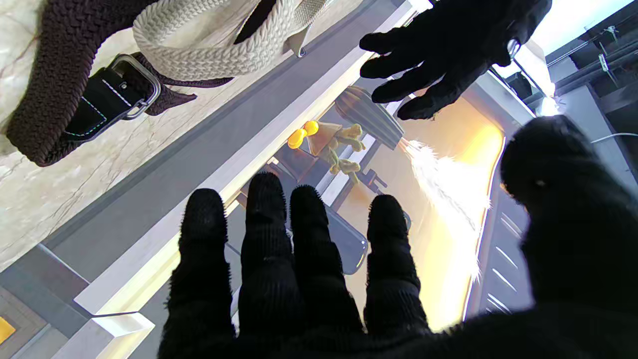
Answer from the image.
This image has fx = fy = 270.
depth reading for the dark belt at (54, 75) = 17 centimetres.
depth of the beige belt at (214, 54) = 15 centimetres.
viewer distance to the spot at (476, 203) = 74 centimetres.
